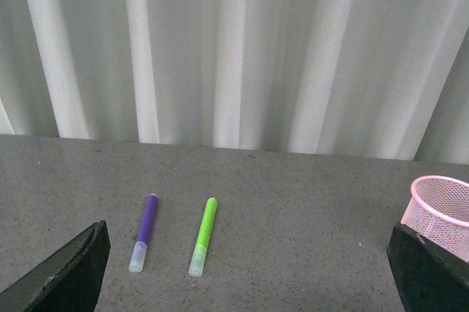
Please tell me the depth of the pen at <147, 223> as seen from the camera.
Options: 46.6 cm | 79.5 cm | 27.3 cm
46.6 cm
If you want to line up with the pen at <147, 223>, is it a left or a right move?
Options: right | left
left
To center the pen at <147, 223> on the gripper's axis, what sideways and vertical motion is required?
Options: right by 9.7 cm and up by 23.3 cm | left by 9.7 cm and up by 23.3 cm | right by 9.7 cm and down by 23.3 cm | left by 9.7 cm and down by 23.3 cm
left by 9.7 cm and down by 23.3 cm
